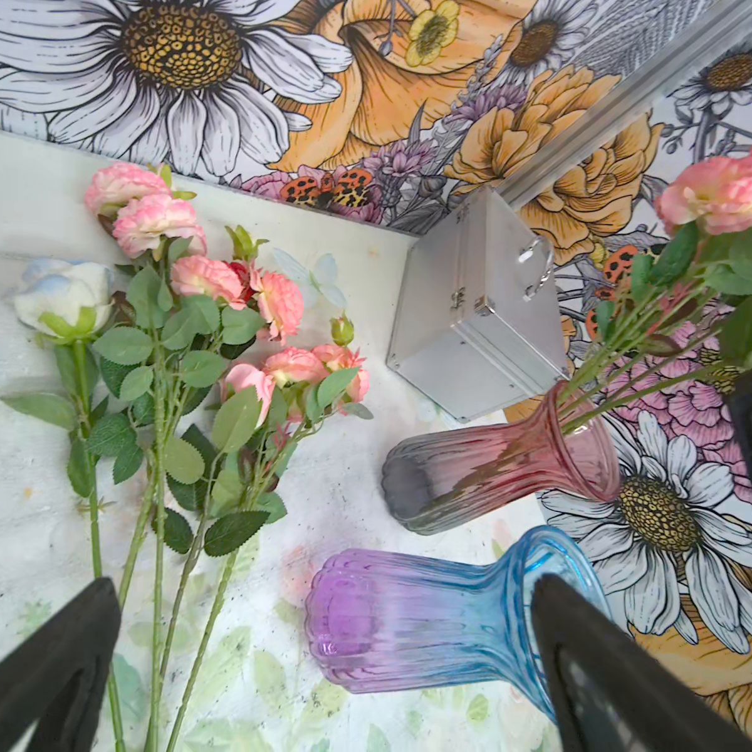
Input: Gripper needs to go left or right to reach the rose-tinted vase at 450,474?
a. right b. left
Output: a
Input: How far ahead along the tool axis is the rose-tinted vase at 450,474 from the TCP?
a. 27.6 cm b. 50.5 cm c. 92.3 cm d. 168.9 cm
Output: a
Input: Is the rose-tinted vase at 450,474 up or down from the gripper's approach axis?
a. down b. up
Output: a
